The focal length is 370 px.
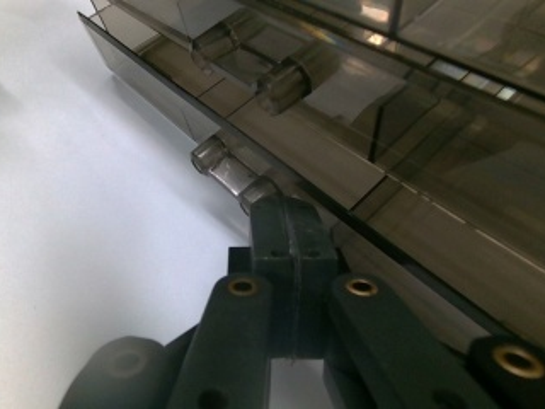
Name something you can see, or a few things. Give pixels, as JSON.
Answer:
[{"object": "clear handle knob", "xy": [227, 174]}]

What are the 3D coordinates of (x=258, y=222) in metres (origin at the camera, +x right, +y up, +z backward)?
(-0.004, -0.004, -0.087)

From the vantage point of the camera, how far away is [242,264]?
0.083m

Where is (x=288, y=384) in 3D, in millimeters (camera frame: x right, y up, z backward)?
(4, -48, -98)

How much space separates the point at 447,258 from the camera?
0.311 feet

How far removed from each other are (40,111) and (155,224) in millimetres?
103

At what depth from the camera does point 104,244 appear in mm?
134

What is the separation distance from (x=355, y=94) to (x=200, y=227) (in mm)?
75

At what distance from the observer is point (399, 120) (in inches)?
2.97

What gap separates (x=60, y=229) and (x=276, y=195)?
0.095 m

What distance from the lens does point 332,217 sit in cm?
8.7

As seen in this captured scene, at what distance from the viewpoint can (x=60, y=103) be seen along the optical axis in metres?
0.181

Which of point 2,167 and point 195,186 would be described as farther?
point 2,167

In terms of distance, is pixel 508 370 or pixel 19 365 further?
pixel 19 365

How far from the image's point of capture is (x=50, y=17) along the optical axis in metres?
0.227

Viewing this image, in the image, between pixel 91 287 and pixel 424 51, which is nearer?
pixel 424 51

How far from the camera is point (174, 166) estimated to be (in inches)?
5.87

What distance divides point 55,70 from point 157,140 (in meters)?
0.093
